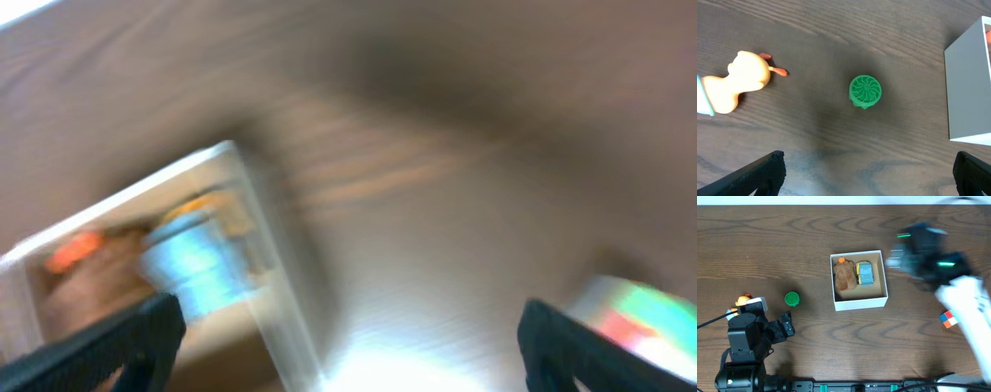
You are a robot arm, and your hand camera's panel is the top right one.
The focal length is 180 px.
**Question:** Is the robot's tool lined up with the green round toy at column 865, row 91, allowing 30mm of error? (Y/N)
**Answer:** N.

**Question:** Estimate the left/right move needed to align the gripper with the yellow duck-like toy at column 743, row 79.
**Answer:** Left by 166mm.

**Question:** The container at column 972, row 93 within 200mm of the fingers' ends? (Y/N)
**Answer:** N.

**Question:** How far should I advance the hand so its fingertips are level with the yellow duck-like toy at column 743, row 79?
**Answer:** 152mm.

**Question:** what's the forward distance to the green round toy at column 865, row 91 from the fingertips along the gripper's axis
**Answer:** 184mm.

